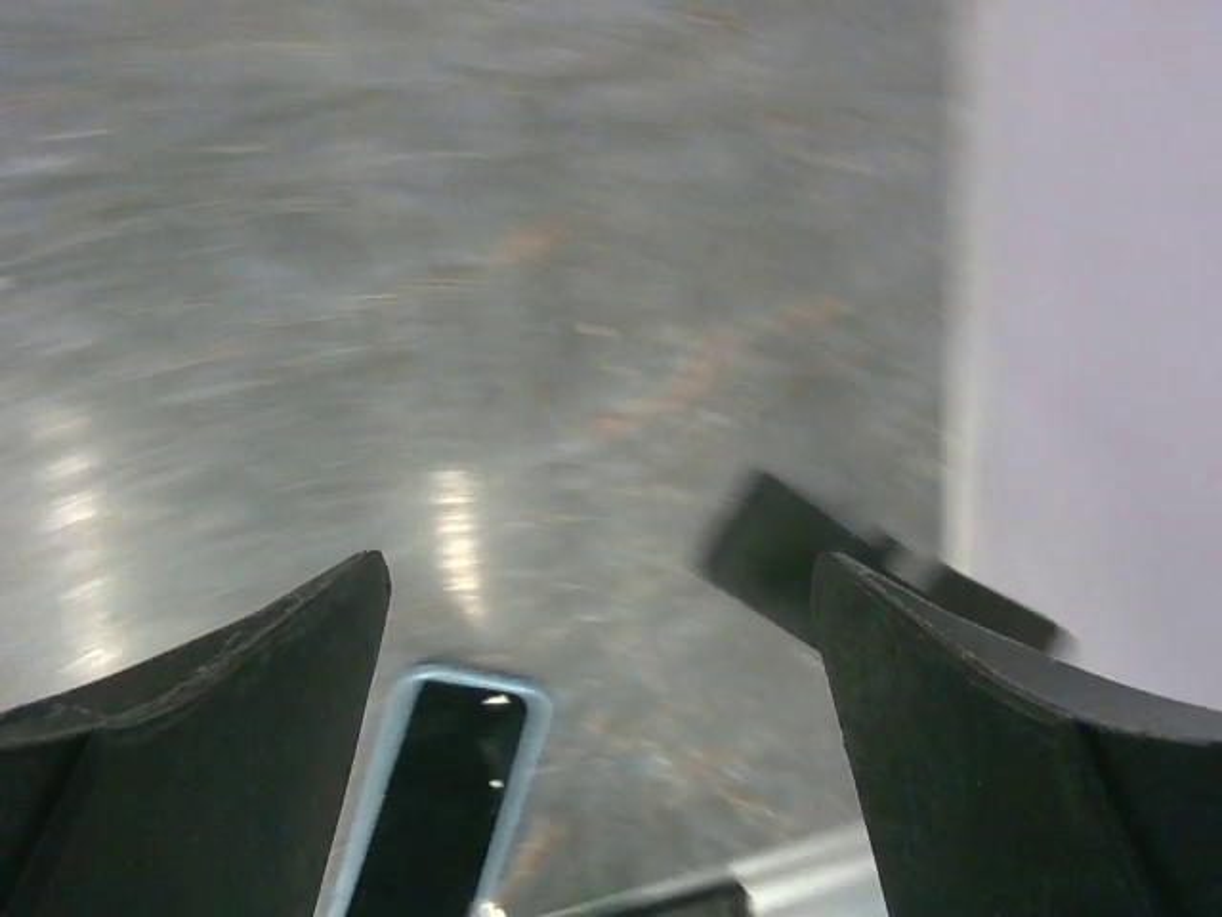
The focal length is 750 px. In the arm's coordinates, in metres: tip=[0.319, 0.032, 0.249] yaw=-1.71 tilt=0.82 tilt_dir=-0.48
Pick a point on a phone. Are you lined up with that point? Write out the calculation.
Phone: pixel (464, 730)
Going straight down, the gripper lands at: (443, 456)
Gap right in the picture ≈ 0.006 m
Gap up in the picture ≈ -0.142 m
Picture right, in the arm's axes = (cos(yaw), sin(yaw)) = (cos(-1.71), sin(-1.71)) = (-0.139, -0.990)
Picture up, in the arm's axes = (-sin(yaw), cos(yaw)) = (0.990, -0.139)
Move = gap right · picture right + gap up · picture up = 0.006 · (-0.139, -0.990) + (-0.142) · (0.990, -0.139) = (-0.141, 0.014) m
Goal = tip + move = (0.319, 0.032) + (-0.141, 0.014) = (0.178, 0.046) m
Distance to move = √((-0.141)² + 0.014²) = 0.142 m
Lined up (within 0.02 m)? 0.142 ≥ 0.02, so no
